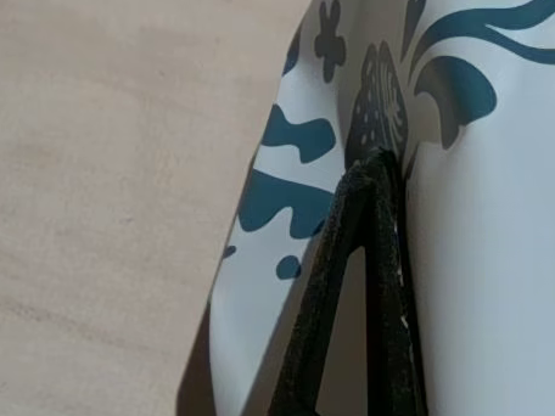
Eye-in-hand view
how far apart the spot at pixel column 351, row 269 and the bag at column 550, row 246
(1) 2.4 cm
(2) 1.2 cm
=> (1)
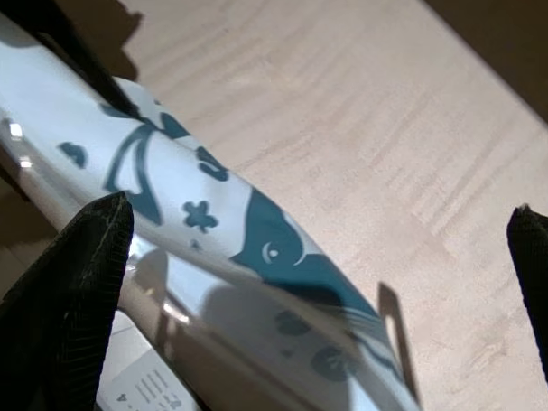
how far apart the printed bag at column 199, row 244 and the spot at pixel column 413, row 182
(1) 117.0 cm
(2) 27.0 cm
(3) 13.0 cm
(4) 56.2 cm
=> (3)
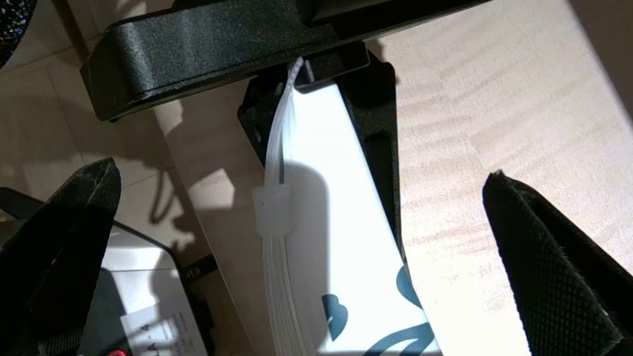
how far apart the spot at pixel column 469, row 339 and the bag at column 336, row 240
(1) 13.9 cm
(2) 7.3 cm
(3) 49.9 cm
(4) 26.3 cm
=> (1)
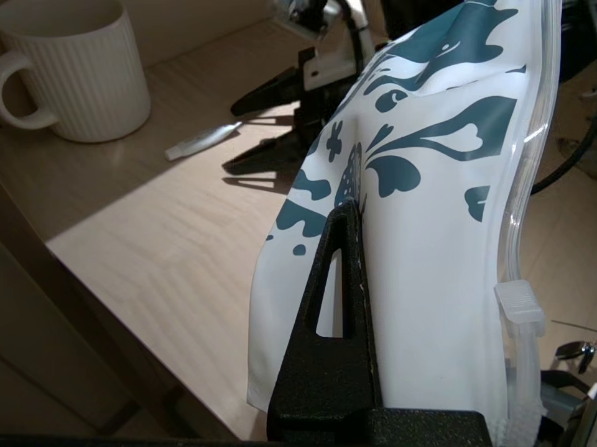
how far apart the ribbed mug at column 78, row 69 and the spot at pixel column 579, row 187
(1) 159.3 cm
(2) 273.5 cm
(3) 469.7 cm
(4) 806.6 cm
=> (1)
